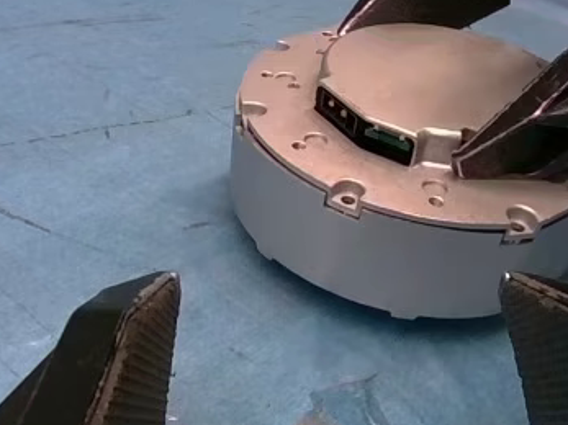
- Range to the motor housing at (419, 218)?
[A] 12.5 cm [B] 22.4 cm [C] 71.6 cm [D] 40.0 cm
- [A]
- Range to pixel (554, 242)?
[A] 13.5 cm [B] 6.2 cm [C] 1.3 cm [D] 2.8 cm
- [A]
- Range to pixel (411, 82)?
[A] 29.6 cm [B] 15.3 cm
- [B]
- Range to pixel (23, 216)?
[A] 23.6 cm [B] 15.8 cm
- [B]
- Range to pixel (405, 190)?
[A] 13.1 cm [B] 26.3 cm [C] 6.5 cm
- [A]
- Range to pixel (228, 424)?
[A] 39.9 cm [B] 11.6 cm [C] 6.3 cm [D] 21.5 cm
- [B]
